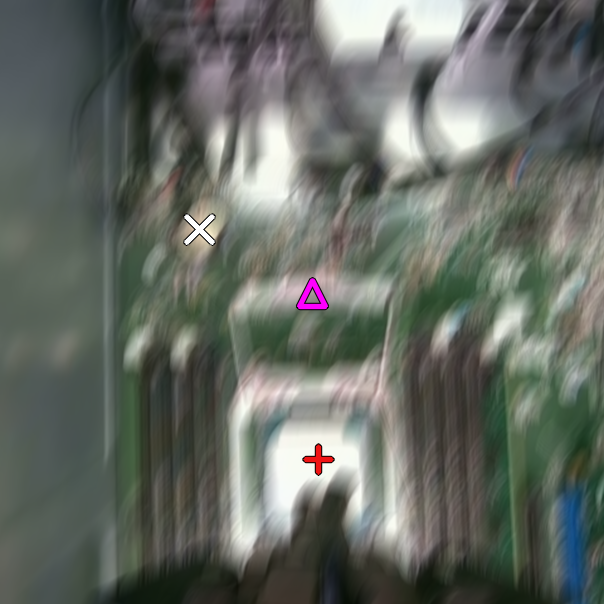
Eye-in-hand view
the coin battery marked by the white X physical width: 0.9 in
